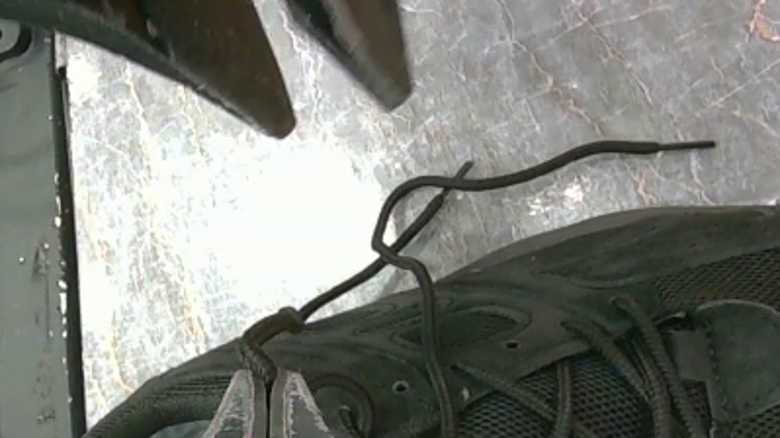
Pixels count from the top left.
Is the gap between the fingertips and the shoe at (669, 364) smaller than 200 mm?
[A] Yes
[B] No
[A] Yes
